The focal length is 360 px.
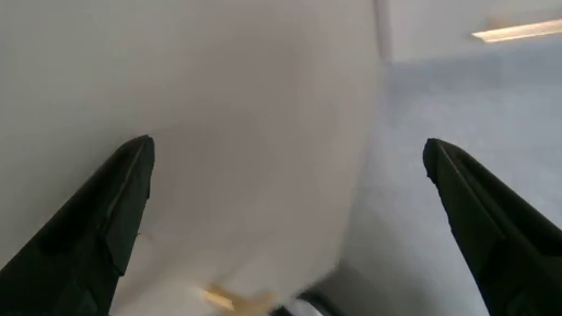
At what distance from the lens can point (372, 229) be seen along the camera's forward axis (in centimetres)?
73.4

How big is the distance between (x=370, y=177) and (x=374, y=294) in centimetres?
23.3

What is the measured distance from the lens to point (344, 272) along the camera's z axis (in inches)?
29.40

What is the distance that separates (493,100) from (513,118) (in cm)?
4.9

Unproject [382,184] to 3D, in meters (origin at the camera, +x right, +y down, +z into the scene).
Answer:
(0.206, 0.054, 0.743)

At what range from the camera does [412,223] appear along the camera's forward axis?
71.1 centimetres

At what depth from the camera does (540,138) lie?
67.2 cm

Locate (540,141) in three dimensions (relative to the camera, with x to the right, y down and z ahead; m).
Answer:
(0.472, -0.030, 0.671)

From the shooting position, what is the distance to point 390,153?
0.751m

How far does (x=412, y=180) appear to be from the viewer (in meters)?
0.726

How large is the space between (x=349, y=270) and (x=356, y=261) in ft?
0.088

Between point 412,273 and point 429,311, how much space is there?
0.071 meters

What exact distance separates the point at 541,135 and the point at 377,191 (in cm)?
30.8

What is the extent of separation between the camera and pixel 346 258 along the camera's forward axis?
0.745m

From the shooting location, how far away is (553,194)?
0.646 meters

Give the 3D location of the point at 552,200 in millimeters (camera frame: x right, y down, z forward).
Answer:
(474, 74, 645)

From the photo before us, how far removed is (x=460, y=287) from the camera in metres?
0.667
